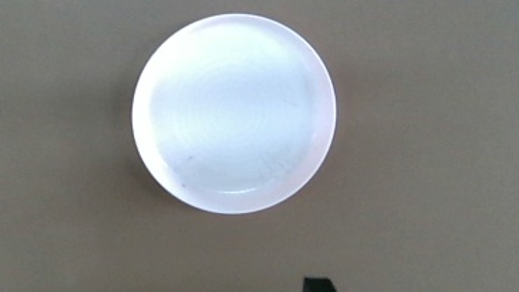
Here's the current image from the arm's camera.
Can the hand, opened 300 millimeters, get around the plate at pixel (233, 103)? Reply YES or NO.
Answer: YES
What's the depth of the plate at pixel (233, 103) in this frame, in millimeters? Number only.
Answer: 508
